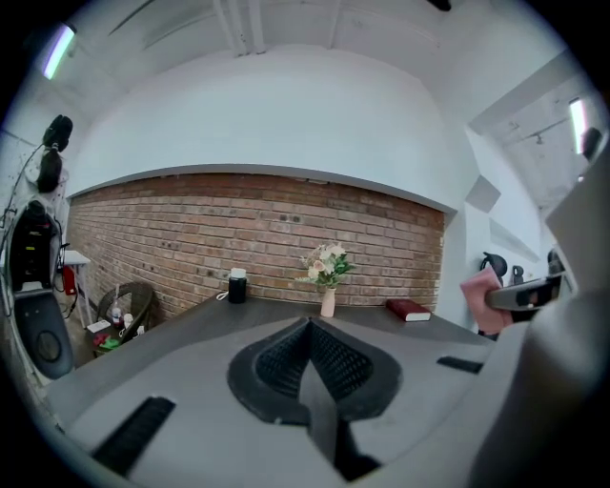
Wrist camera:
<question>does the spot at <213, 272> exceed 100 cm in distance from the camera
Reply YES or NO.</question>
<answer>NO</answer>
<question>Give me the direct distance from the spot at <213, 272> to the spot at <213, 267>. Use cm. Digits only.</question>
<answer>2.8</answer>
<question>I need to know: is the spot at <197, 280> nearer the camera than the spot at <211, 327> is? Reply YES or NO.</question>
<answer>NO</answer>
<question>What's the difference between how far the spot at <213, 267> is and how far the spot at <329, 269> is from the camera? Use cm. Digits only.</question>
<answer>18.4</answer>
